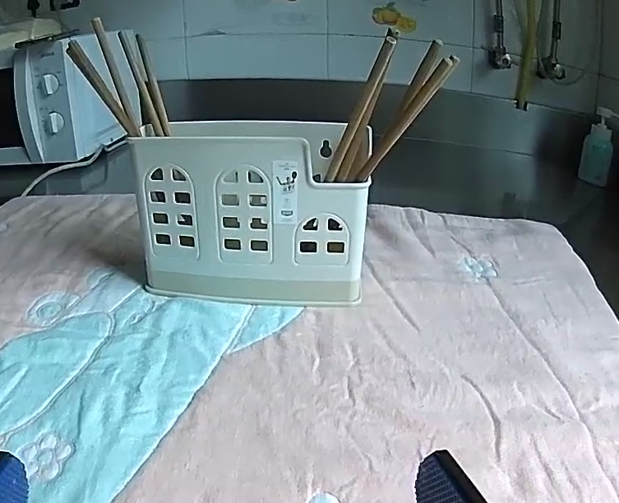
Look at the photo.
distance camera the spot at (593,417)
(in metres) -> 0.312 m
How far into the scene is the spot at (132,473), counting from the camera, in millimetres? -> 259 mm
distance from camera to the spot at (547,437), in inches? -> 11.7 in
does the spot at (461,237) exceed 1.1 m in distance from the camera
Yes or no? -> No
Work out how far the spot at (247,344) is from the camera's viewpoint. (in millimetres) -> 378 mm
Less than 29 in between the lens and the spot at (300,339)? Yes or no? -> Yes
